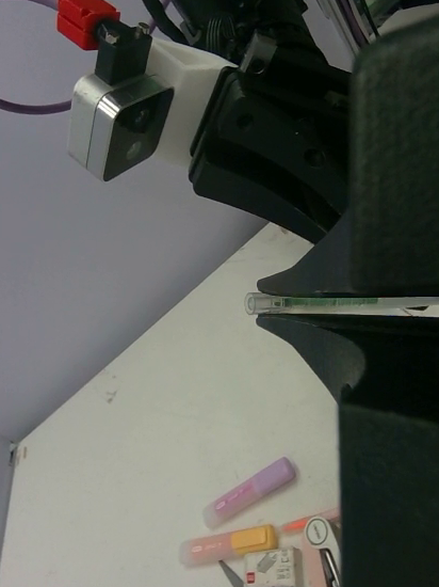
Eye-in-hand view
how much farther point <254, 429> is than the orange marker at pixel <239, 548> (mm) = 99
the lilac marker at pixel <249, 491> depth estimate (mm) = 445
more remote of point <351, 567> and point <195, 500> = point <195, 500>
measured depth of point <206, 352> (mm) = 667
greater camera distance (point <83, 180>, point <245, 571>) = point <83, 180>
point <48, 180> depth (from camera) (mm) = 694
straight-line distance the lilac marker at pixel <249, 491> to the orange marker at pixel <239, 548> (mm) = 53
